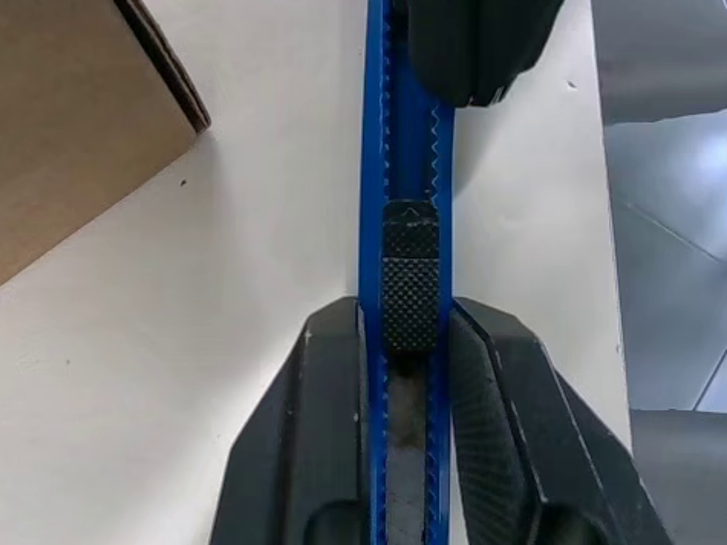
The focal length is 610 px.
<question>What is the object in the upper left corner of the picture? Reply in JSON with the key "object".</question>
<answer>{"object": "cardboard box"}</answer>
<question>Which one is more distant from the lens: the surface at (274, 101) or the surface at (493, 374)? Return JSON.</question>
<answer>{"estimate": "surface at (274, 101)"}</answer>
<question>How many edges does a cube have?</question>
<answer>A cube has 12 edges.</answer>
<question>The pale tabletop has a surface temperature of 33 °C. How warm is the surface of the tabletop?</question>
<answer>The tabletop's surface is at 33 °C.</answer>
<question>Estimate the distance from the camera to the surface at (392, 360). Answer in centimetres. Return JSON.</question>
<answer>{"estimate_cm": 10.0}</answer>
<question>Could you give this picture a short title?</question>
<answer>Gripper Over a White Table</answer>
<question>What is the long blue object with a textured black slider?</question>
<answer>A utility knife</answer>
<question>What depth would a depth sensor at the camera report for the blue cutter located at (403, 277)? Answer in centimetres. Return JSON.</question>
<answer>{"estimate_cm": 10.0}</answer>
